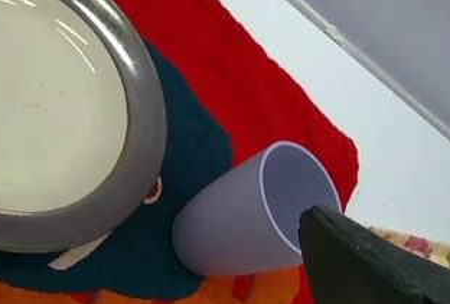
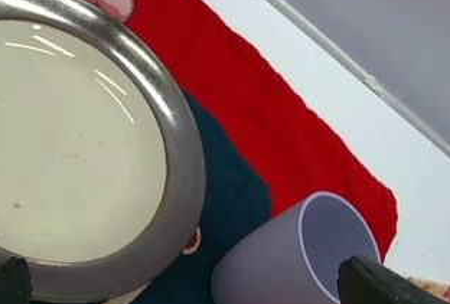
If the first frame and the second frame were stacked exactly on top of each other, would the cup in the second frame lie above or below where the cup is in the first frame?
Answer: below
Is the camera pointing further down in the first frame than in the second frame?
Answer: yes
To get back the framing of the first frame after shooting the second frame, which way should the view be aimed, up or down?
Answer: down
